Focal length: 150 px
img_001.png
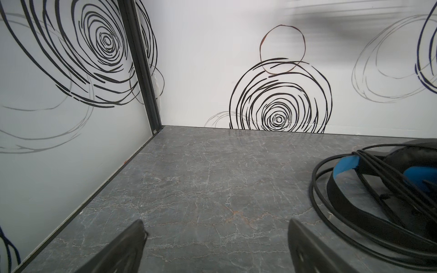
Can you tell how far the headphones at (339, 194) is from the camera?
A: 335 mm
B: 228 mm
B
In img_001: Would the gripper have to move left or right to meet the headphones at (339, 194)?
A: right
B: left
A
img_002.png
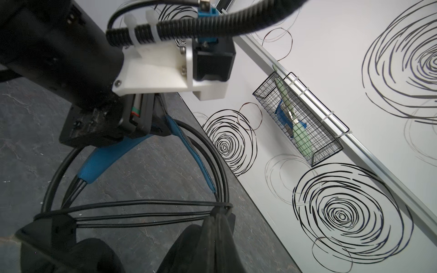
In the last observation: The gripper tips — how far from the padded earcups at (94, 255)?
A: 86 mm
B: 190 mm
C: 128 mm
C
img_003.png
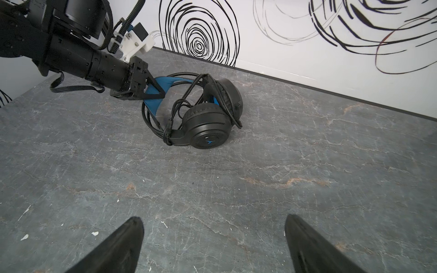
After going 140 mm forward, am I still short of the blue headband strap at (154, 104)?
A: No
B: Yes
B
